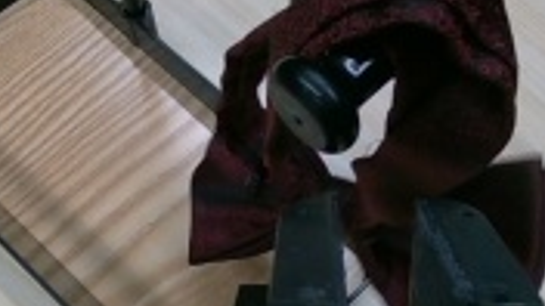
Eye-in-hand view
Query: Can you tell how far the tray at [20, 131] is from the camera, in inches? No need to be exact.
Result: About 11 inches from the camera.
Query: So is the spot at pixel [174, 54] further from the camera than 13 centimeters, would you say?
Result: Yep
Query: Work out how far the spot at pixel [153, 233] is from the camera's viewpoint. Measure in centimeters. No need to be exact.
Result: I'd estimate 26 centimeters.
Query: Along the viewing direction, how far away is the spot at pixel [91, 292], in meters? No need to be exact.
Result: Roughly 0.25 meters.
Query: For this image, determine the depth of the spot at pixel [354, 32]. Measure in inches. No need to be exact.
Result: It's roughly 4 inches from the lens.
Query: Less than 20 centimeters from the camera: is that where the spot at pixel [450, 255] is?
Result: Yep
